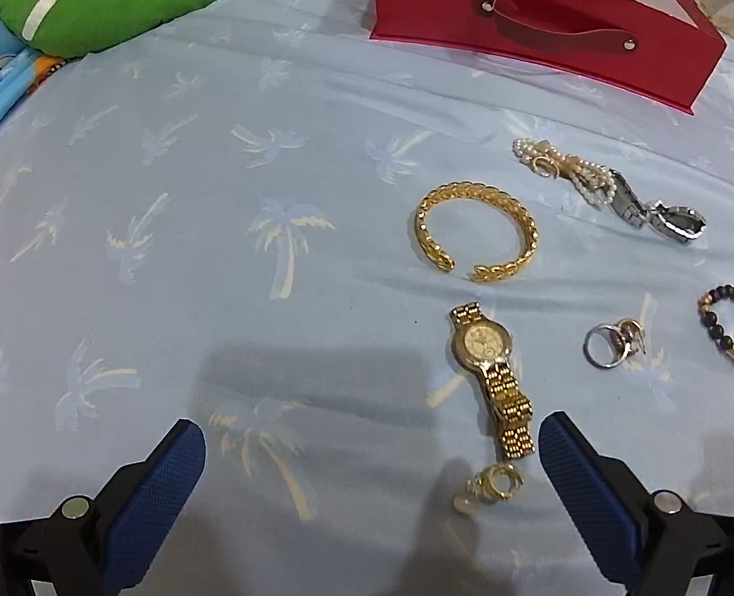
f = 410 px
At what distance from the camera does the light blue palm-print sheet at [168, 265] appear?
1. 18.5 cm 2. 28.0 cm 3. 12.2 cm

1. 18.5 cm

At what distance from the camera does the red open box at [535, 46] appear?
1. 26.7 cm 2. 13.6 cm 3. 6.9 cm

1. 26.7 cm

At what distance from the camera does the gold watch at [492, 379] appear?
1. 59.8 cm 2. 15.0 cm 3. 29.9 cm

2. 15.0 cm

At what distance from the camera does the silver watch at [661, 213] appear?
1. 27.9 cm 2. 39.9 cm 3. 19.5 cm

3. 19.5 cm

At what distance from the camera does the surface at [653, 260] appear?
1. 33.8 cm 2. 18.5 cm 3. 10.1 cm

2. 18.5 cm

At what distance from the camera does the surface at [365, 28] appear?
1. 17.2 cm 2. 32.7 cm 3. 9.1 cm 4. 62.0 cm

2. 32.7 cm

